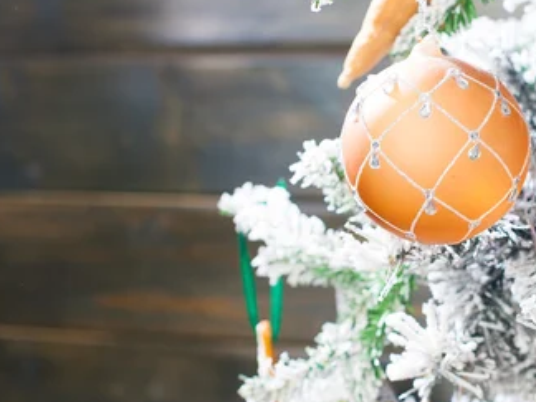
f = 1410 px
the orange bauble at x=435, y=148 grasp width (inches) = 3.2
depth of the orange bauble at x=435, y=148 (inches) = 23.9
